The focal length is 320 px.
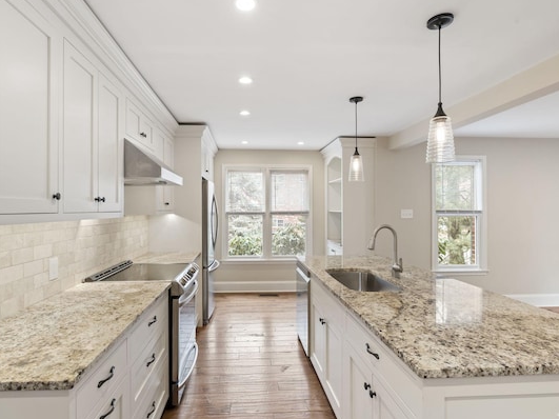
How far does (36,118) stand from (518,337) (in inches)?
83.7

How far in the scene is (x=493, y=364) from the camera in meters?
1.09

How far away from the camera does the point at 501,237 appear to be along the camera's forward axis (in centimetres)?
502

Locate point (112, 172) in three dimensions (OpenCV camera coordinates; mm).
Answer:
(-1105, -246, 2013)

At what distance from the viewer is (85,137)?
1.65m

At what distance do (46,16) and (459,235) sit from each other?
17.9 ft

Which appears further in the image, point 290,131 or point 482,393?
point 290,131

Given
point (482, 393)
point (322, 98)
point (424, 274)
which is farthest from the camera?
point (322, 98)

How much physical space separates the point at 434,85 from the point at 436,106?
67cm

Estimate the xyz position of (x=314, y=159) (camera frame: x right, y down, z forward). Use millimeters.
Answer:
(601, -886, 5656)

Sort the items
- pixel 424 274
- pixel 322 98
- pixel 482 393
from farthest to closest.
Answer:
1. pixel 322 98
2. pixel 424 274
3. pixel 482 393

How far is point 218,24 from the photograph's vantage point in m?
1.79

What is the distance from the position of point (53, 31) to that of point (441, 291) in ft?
8.20

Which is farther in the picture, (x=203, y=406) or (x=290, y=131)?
(x=290, y=131)

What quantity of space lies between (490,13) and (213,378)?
3.11m

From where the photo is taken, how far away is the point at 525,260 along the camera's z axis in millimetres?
5046

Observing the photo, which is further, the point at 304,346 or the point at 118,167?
the point at 304,346

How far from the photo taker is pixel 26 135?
3.85ft

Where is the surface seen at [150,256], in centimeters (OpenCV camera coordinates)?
(-142, 51, 336)

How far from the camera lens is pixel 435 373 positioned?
1.04 m

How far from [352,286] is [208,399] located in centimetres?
144

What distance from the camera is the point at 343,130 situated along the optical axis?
4279 millimetres

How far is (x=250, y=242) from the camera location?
552 centimetres
